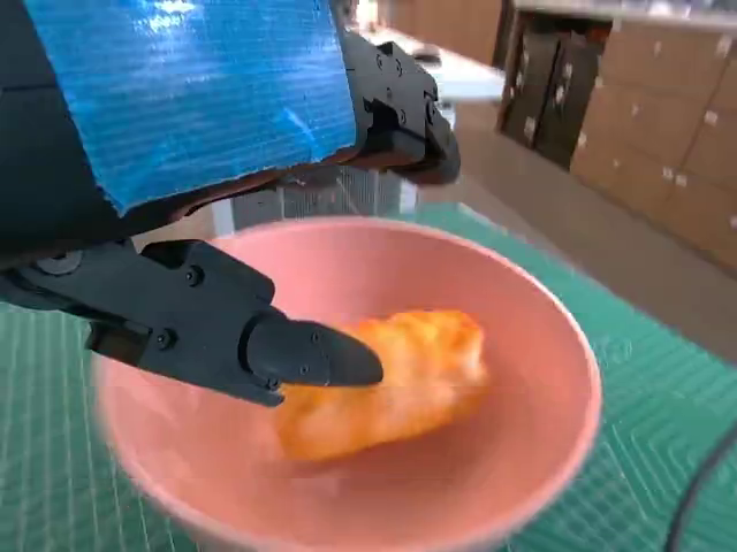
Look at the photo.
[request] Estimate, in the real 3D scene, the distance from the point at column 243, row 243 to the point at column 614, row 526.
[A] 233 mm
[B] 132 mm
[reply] A
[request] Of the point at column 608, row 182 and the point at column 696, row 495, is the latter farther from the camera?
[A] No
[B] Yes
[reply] A
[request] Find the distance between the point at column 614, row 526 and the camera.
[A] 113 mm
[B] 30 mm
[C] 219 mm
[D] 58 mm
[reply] C
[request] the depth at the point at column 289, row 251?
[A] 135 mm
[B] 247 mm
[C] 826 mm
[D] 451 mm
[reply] B
